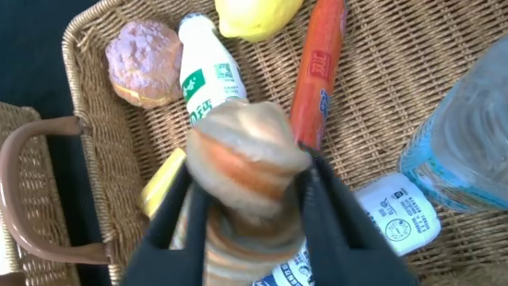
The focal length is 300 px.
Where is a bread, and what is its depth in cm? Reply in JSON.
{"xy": [144, 51], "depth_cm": 24.7}
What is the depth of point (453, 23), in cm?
22.8
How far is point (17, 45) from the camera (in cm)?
38.3
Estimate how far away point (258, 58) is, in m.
0.276
